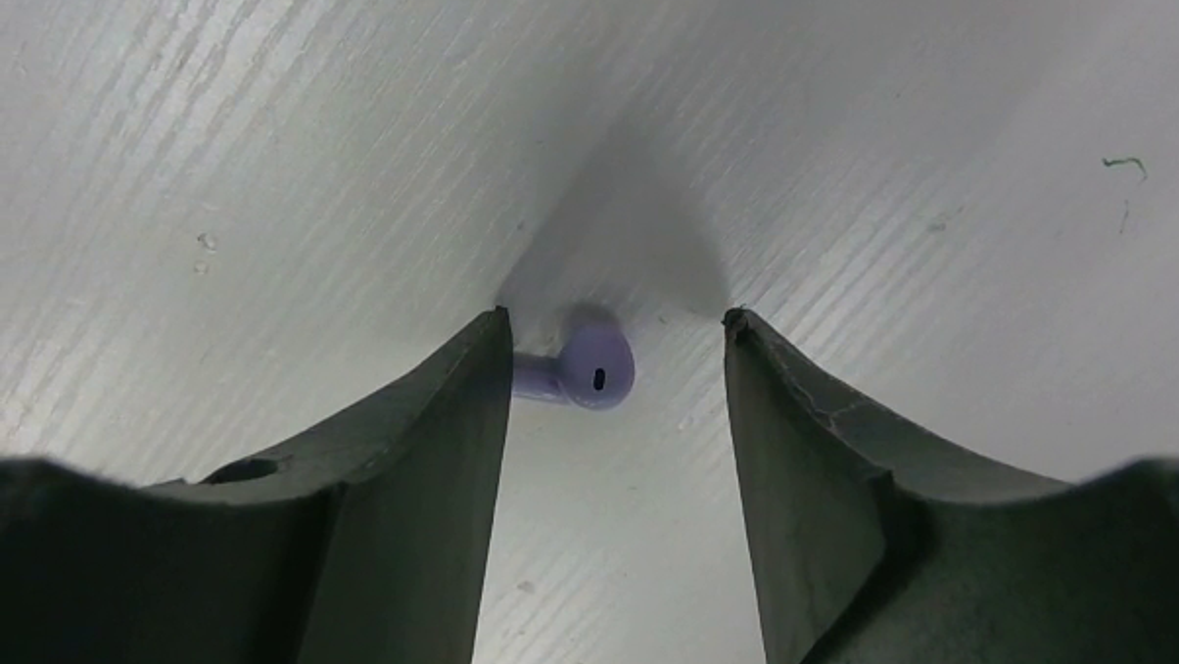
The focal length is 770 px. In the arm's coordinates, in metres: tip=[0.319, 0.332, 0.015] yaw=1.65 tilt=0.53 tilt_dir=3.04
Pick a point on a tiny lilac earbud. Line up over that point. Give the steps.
Tiny lilac earbud: at (590, 373)
Where the gripper would land: (615, 315)
Offset right in the image ~ -0.006 m
Offset up in the image ~ -0.011 m
Image right, in the arm's axes = (cos(yaw), sin(yaw)) = (cos(1.65), sin(1.65)) = (-0.079, 0.997)
Image up, in the arm's axes = (-sin(yaw), cos(yaw)) = (-0.997, -0.079)
Move = offset right * image right + offset up * image up = -0.006 * (-0.079, 0.997) + (-0.011) * (-0.997, -0.079) = (0.011, -0.005) m
Target = tip + move = (0.319, 0.332) + (0.011, -0.005) = (0.330, 0.327) m
Length of the move = sqrt(0.011**2 + (-0.005)**2) = 0.012 m
Lined up before the move (within 0.02 m)? 0.012 < 0.02, so yes
